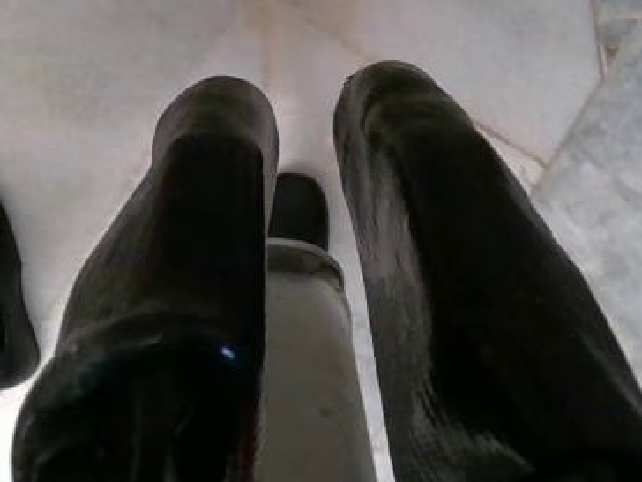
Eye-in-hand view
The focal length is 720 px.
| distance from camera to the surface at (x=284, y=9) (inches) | 24.9 |
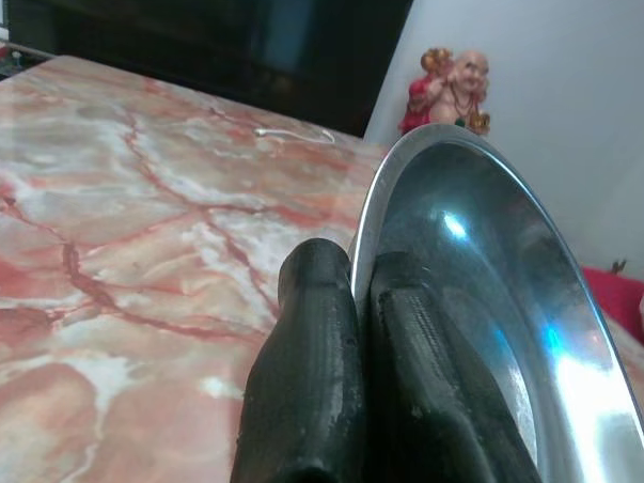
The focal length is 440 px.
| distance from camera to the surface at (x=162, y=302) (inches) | 12.8 |
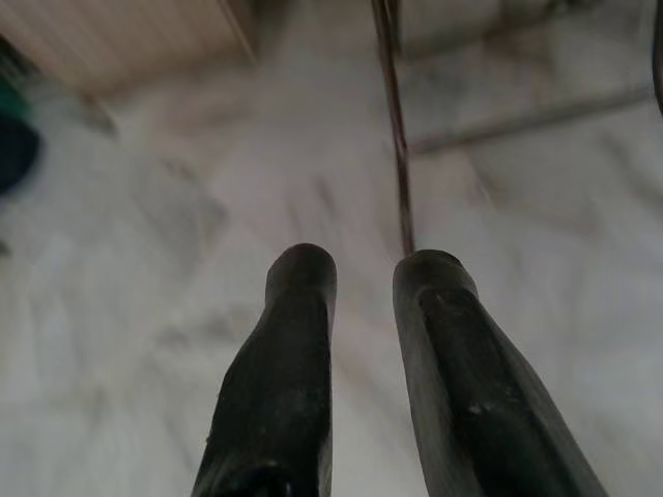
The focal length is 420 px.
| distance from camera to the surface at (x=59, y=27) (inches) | 40.8 |
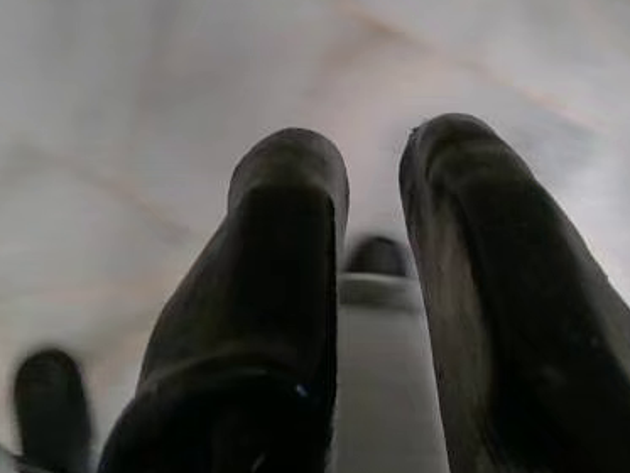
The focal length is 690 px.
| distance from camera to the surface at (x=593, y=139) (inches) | 24.6 |
